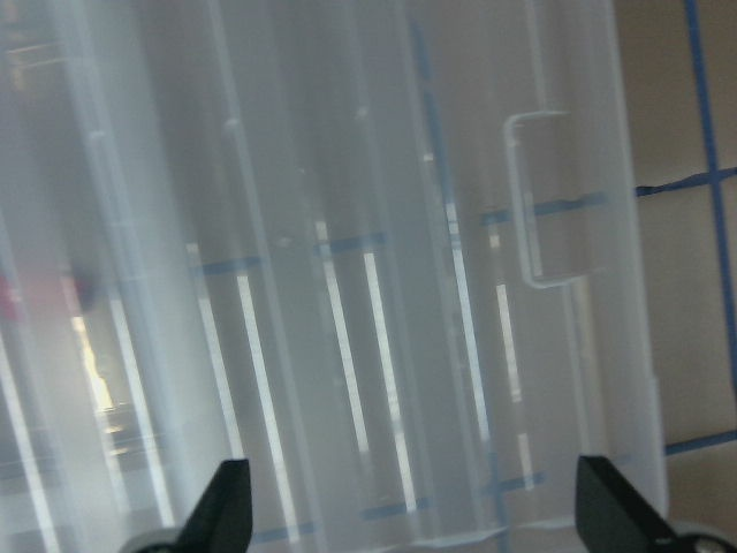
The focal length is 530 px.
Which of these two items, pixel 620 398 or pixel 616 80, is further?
pixel 620 398

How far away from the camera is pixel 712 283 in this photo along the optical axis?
469mm

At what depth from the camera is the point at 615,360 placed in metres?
0.471

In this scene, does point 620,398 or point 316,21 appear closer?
point 316,21

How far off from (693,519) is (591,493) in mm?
465

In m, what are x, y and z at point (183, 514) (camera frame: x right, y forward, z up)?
(-0.164, 0.455, -0.207)

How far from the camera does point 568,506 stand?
0.484m

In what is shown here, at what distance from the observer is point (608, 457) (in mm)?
481

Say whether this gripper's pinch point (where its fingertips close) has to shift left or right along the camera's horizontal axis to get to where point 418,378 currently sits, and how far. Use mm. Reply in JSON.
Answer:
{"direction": "right", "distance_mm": 27}

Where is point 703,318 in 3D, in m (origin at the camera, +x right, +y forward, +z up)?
(0.291, 0.472, -0.041)

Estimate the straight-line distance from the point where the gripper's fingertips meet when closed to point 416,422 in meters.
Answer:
0.315

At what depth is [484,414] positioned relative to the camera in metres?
0.468

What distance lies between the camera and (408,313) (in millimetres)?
454

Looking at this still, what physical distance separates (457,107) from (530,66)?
0.225 ft

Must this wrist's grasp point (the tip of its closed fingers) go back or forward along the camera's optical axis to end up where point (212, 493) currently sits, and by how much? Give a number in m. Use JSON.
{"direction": "back", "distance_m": 0.035}

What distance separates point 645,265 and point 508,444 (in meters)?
0.197

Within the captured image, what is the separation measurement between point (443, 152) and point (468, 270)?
3.95 inches

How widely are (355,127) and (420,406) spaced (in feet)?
0.798

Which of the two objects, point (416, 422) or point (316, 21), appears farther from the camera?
point (416, 422)

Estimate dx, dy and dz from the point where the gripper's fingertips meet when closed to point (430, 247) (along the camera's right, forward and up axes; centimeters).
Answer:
(3.5, 28.9, 8.2)

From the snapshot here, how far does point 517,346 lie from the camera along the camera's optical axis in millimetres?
463

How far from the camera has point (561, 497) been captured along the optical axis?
1.583 feet

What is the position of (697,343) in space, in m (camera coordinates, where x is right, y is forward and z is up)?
(0.287, 0.474, -0.063)

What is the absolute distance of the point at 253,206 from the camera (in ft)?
1.430

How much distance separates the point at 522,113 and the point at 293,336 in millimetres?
267
